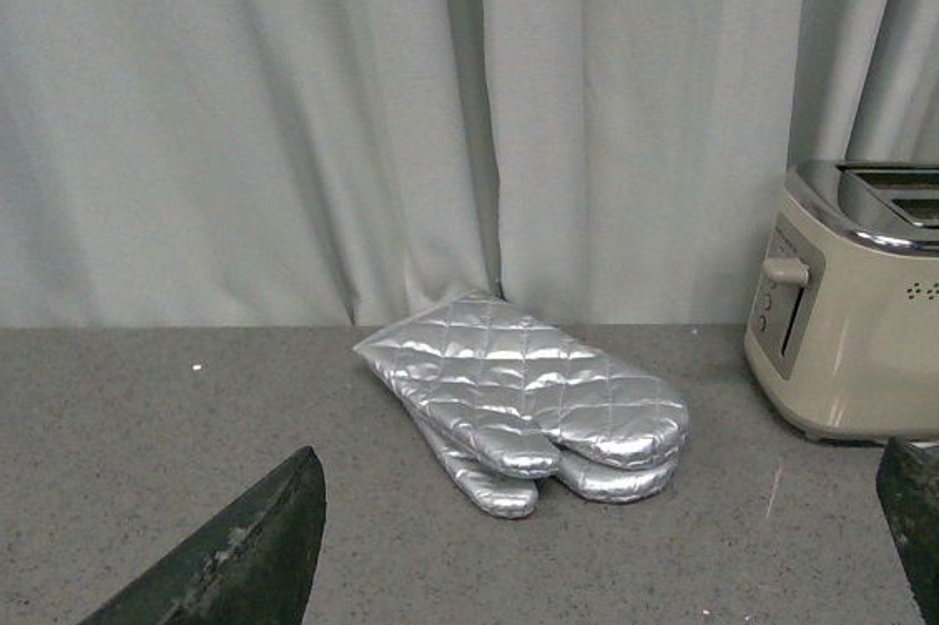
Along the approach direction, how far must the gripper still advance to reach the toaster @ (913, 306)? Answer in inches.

12.7

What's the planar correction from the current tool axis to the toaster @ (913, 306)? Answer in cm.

right: 25.2, then down: 13.9

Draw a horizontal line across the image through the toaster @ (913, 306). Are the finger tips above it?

no

